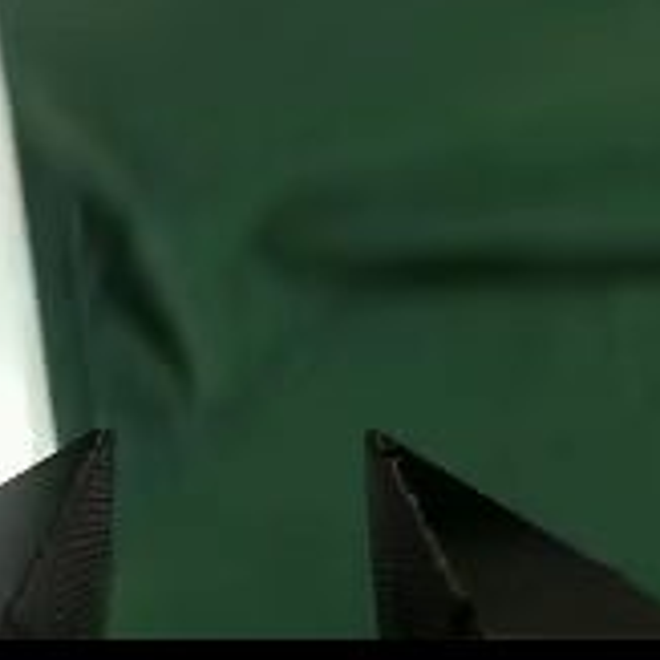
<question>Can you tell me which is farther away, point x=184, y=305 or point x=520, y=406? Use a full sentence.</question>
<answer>Of the two, point x=184, y=305 and point x=520, y=406, the farther is point x=520, y=406.</answer>
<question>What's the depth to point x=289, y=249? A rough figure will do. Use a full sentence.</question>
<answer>From where the picture was taken, point x=289, y=249 is about 0.26 m away.</answer>
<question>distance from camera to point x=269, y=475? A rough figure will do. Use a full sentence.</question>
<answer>Point x=269, y=475 appears at a camera distance of 0.28 m.</answer>
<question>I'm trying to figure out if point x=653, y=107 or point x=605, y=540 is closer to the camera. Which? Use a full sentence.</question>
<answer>Of the two, point x=653, y=107 and point x=605, y=540, the one nearest the camera is point x=653, y=107.</answer>
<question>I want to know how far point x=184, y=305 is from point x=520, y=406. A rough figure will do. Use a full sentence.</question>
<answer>Going straight from point x=184, y=305 to point x=520, y=406 covers 0.11 m.</answer>
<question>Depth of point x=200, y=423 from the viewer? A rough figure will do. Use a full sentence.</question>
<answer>The distance between the camera and point x=200, y=423 comes out to 0.27 m.</answer>
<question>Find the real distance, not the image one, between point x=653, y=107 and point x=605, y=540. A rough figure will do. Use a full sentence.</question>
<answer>In the real scene, point x=653, y=107 and point x=605, y=540 are separated by 0.14 m, point to point.</answer>
